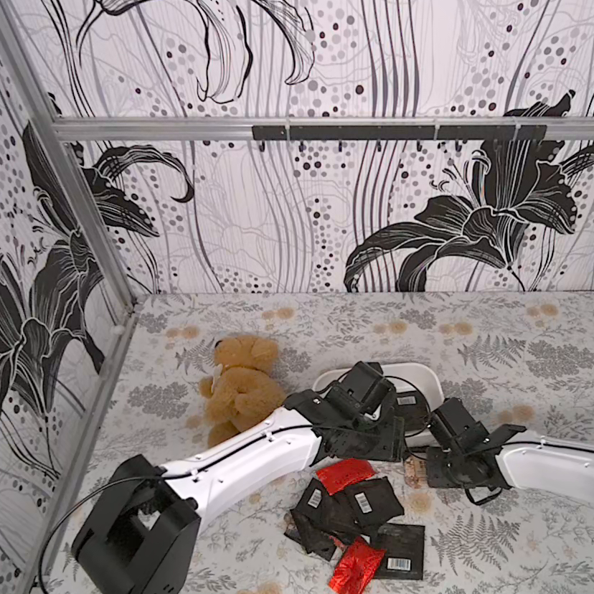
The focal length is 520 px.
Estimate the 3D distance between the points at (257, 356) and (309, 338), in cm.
18.8
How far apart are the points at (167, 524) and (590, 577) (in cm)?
70.3
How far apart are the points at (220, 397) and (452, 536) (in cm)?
46.0
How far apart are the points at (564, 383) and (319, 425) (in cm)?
68.0
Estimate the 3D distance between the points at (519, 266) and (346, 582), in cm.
78.7
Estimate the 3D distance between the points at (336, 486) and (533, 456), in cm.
39.1
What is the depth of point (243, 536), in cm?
88.7
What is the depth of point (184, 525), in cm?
44.4
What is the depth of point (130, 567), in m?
0.45
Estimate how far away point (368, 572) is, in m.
0.82
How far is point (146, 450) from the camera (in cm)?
99.3
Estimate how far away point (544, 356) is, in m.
1.13
